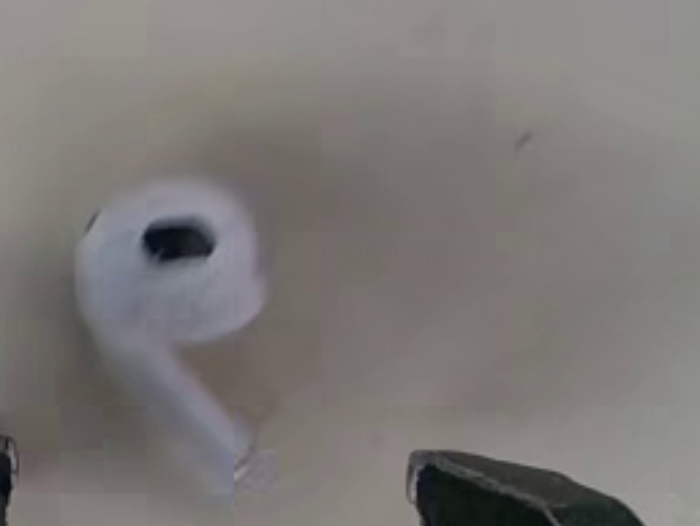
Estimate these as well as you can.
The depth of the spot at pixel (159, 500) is 9.9 centimetres.
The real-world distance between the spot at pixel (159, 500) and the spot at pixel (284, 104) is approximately 3.9 centimetres.
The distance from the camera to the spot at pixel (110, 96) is 9.6 centimetres.
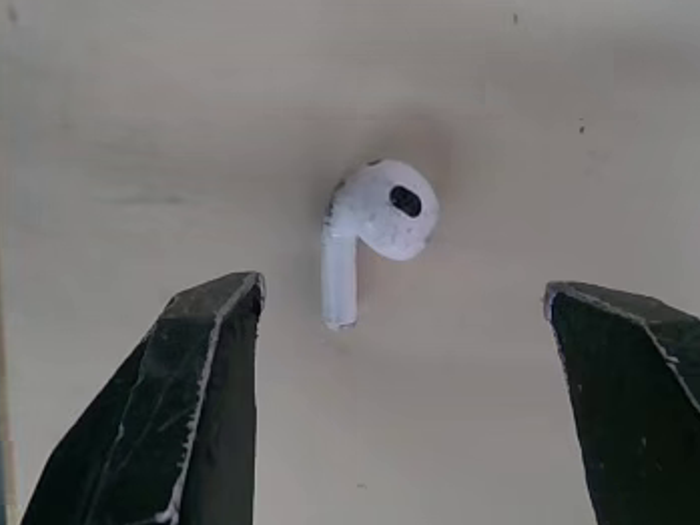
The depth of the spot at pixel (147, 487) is 6.3 centimetres.
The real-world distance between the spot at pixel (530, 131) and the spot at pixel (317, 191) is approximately 3.4 centimetres.
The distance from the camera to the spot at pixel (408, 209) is 12.1 centimetres.
